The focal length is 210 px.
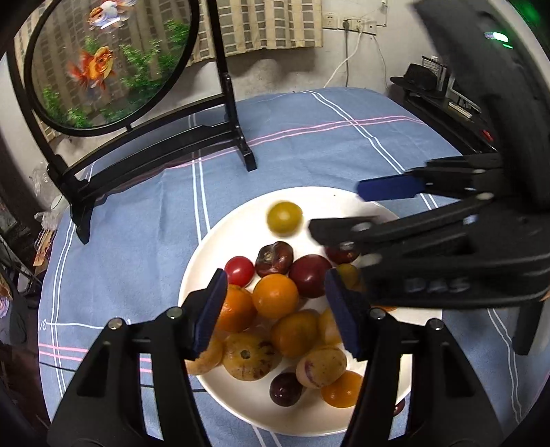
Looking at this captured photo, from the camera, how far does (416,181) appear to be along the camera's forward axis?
0.408 ft

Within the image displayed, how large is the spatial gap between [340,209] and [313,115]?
0.836 feet

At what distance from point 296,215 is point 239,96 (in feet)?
2.947

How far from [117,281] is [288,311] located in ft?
0.744

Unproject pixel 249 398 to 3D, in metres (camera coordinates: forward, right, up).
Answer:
(0.135, -0.022, -0.151)

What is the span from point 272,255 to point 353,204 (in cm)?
11.3

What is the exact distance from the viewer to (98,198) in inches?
12.75

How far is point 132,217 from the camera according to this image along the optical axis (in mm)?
280

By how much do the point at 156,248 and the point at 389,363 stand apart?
0.272m

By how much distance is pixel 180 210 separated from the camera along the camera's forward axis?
0.284 metres

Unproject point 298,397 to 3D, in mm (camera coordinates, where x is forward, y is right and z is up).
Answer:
(125, 18, -138)

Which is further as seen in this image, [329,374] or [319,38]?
[319,38]

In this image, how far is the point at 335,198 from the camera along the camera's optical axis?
240 millimetres

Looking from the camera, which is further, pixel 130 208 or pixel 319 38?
pixel 319 38

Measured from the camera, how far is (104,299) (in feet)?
0.660

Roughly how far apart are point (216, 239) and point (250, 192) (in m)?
0.106

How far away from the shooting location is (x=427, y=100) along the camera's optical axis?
2.312ft

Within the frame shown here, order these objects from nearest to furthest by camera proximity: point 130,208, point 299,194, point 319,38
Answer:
point 299,194, point 130,208, point 319,38

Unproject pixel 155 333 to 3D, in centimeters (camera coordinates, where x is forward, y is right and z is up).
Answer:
(6.2, -4.4, -4.1)

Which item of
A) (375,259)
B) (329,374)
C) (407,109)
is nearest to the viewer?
(375,259)

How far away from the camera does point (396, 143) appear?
0.324 meters

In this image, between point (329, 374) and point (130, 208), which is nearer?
point (329, 374)

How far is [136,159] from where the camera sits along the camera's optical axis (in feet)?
0.986
